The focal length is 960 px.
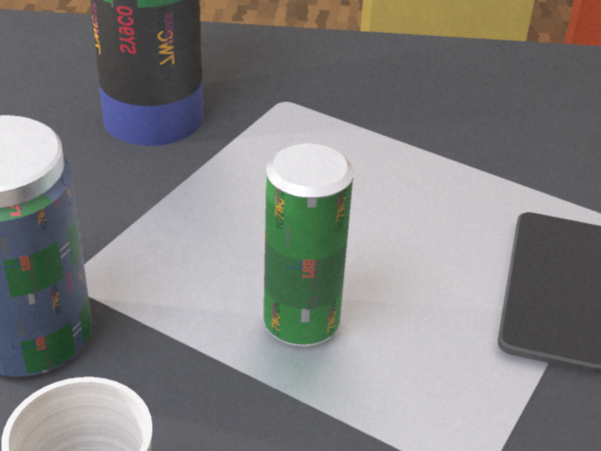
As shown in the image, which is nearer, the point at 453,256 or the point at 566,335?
the point at 566,335

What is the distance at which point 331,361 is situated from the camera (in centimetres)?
63.9

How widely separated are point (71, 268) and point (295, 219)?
0.462 feet

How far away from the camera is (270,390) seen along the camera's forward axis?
61.9 centimetres

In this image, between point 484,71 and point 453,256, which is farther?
point 484,71

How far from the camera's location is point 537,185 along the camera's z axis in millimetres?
802

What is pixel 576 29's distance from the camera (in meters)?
2.601

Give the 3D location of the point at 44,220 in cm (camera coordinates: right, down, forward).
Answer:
(-14.6, -0.3, 54.8)

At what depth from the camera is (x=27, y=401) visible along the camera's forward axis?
0.469 meters

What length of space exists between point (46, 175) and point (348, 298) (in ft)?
0.799

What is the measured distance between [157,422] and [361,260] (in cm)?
20.6

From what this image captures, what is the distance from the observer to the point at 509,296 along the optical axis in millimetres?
683

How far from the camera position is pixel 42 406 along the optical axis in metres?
0.476

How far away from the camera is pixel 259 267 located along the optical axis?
709 millimetres

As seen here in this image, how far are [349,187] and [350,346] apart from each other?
0.419ft

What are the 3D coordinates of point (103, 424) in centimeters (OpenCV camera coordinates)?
(-10.1, 10.2, 49.6)

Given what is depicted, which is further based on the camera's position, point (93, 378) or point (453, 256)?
point (453, 256)
